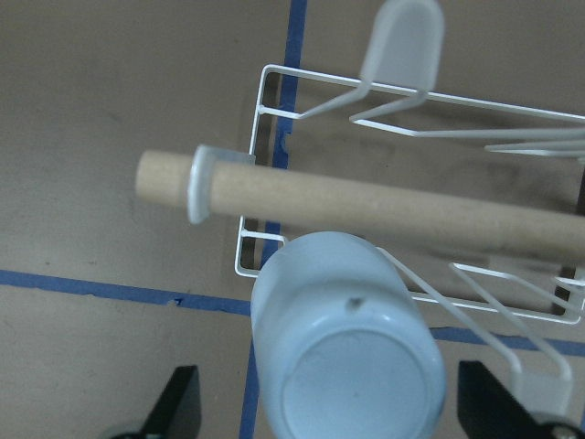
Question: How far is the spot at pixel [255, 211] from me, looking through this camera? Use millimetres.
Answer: ~106 mm

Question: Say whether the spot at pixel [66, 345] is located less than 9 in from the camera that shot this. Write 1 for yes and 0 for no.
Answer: 0

